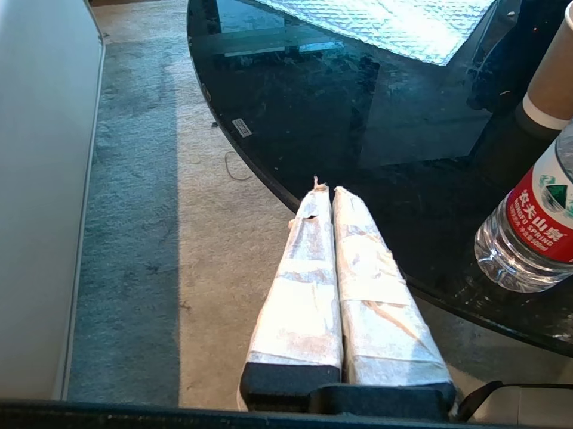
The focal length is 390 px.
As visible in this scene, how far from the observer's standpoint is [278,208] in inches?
33.07

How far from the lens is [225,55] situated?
0.434 m

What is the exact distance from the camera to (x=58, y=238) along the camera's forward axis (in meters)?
0.548

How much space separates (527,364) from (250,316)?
50.2 centimetres

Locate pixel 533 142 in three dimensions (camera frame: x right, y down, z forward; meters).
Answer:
(0.236, -0.069, 0.364)

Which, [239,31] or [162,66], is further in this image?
[162,66]

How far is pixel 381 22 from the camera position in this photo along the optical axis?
46.0 cm

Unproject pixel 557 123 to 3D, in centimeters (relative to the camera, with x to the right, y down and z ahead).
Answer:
(26.1, -8.8, 36.6)

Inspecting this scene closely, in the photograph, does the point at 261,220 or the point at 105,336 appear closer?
the point at 105,336

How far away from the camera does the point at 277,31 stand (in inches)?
17.89

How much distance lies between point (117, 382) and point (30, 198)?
352 millimetres

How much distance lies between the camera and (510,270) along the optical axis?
26.1 cm

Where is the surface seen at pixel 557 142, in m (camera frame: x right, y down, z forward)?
(0.146, -0.039, 0.204)

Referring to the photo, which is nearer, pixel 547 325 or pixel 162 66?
pixel 547 325

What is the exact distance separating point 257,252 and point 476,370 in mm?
455

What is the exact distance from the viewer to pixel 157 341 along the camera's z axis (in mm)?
695

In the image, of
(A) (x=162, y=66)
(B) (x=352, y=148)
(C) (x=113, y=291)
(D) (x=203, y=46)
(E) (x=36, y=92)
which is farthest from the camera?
(A) (x=162, y=66)

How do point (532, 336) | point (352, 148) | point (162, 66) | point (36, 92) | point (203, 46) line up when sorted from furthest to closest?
point (162, 66)
point (36, 92)
point (203, 46)
point (352, 148)
point (532, 336)

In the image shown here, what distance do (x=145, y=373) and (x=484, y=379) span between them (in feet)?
1.932

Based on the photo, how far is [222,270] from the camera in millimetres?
766

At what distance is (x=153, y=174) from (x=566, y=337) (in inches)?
32.26

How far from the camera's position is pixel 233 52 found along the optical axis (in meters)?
0.436

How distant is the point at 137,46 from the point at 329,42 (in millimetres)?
890
